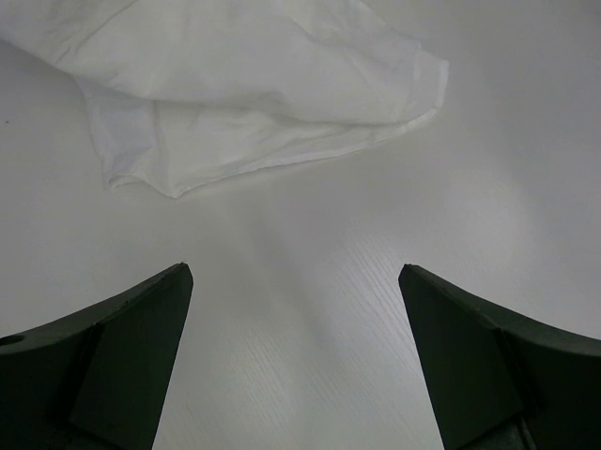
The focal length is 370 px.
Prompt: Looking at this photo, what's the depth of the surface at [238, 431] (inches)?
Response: Approx. 13.0 in.

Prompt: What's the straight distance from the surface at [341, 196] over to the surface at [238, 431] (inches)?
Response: Approx. 9.4 in.

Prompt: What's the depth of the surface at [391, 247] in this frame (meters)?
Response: Approx. 0.348 m.

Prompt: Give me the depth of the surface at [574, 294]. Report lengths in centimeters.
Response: Approx. 33.5 cm.

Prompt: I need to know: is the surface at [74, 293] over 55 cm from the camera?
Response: No.

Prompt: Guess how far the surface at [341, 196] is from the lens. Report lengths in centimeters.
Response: Approx. 35.7 cm.

